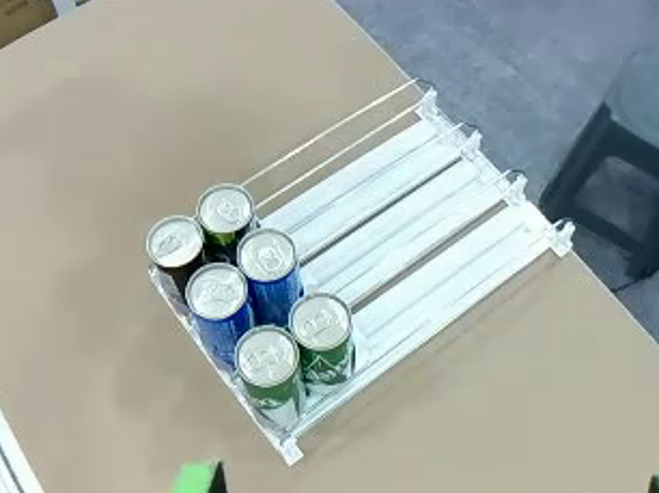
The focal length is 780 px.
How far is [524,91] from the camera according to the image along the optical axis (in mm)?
2044

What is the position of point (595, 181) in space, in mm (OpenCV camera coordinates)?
(669, -167, 1876)

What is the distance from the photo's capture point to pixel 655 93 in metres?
1.500

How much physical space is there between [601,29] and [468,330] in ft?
5.602

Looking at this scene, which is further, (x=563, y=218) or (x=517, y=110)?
(x=517, y=110)

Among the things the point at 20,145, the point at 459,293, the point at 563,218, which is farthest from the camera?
the point at 563,218

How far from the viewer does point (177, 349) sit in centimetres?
77.0

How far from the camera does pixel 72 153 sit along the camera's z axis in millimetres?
889

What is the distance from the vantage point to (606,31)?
2152 mm

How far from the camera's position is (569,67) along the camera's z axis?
6.832 ft

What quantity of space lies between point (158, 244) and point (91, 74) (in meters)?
0.368

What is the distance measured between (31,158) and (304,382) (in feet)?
1.489

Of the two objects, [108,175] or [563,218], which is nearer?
[108,175]

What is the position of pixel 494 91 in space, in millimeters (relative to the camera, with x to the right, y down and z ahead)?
(441, -424, 2045)

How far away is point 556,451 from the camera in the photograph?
707 millimetres

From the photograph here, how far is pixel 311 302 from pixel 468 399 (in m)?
0.204

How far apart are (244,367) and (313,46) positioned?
1.607ft

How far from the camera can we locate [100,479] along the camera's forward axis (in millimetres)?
710

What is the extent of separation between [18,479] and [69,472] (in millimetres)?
175

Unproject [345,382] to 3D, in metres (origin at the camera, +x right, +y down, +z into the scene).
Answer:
(0.014, 0.130, 0.737)

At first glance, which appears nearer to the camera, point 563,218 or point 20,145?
point 20,145

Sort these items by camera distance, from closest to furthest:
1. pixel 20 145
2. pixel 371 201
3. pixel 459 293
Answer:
pixel 459 293, pixel 371 201, pixel 20 145

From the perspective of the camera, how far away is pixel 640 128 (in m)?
1.456
